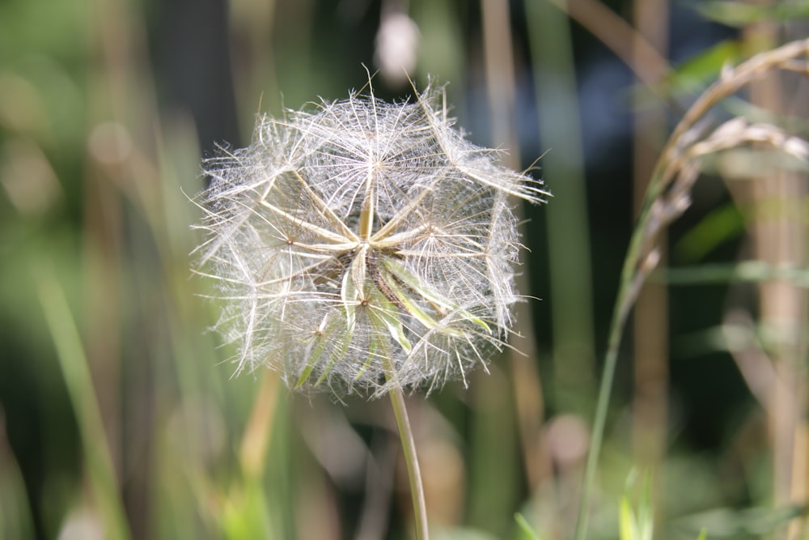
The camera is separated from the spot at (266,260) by 25.5 cm.
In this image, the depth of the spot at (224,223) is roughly 25.3 cm.
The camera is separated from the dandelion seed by 23.7 cm.
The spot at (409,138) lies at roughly 25.9 cm from the camera.
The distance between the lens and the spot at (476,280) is 25.4 cm.
